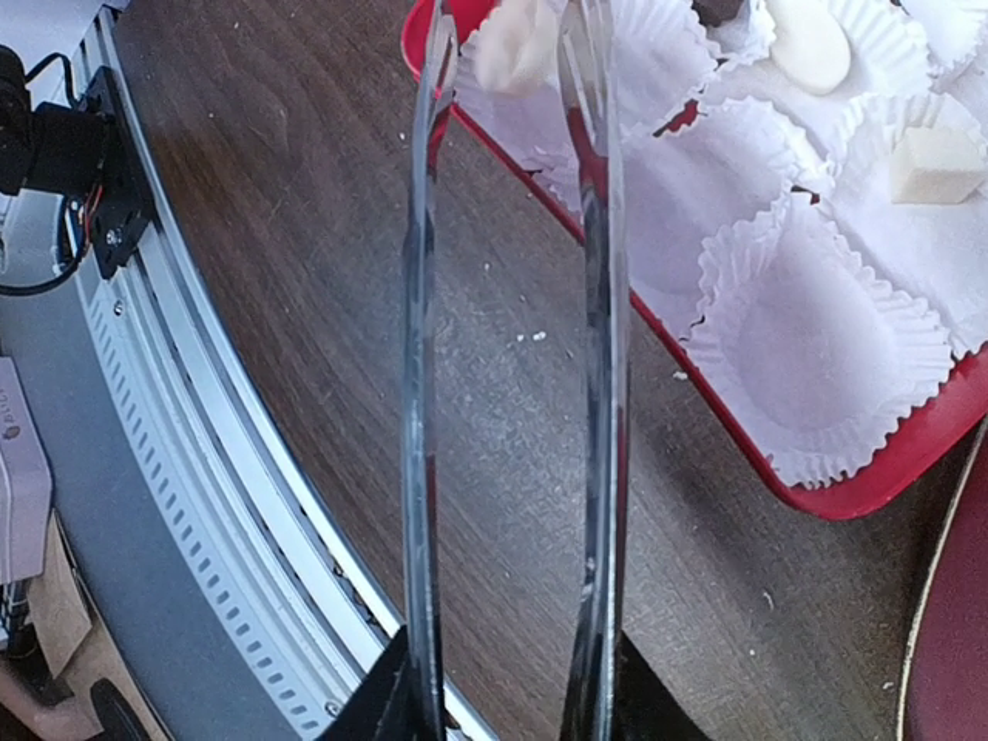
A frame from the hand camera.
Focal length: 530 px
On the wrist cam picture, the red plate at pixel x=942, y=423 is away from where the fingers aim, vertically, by 1.4 inches up.
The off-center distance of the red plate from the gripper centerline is 4.2 inches to the right.
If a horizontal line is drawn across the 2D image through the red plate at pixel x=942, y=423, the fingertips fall below it.
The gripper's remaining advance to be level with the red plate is 0.8 inches.
